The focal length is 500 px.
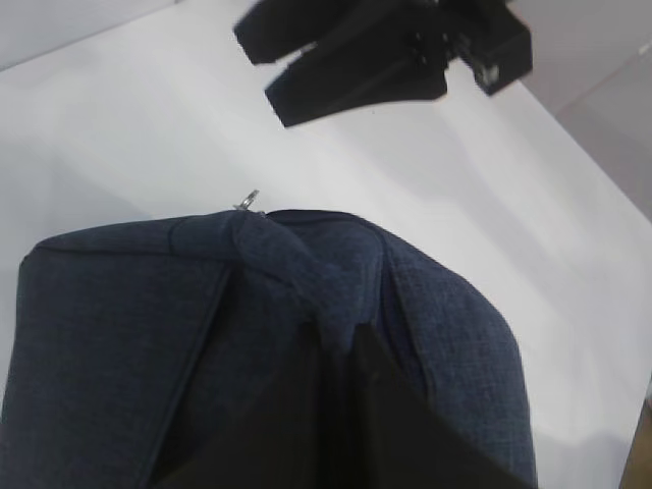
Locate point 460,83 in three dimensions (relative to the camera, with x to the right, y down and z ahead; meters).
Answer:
(0.163, -0.182, 0.621)

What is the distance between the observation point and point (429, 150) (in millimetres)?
551

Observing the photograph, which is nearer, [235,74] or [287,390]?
[287,390]

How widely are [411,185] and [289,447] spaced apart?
0.464 meters

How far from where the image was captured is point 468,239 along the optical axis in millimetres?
531

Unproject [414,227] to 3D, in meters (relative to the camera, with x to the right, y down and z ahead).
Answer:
(0.085, -0.003, 0.500)

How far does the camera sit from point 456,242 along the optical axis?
0.522 metres

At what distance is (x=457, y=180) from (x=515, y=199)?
0.088 metres

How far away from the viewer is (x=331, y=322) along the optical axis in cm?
10.7

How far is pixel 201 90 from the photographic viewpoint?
443 mm

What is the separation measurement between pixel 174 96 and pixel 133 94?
33 millimetres

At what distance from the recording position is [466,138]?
0.588 m

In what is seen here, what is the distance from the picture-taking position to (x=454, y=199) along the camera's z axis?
1.782 ft

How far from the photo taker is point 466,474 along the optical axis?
0.063 meters

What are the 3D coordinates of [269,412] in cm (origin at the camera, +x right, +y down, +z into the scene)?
(-1.0, 2.9, 8.0)

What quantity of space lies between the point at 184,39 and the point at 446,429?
0.456 meters

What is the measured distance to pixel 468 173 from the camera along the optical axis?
1.862 feet

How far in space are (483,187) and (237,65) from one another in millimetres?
300

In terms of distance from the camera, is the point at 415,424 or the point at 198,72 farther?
the point at 198,72

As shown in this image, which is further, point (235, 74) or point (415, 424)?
point (235, 74)

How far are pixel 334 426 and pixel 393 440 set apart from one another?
0.025 metres
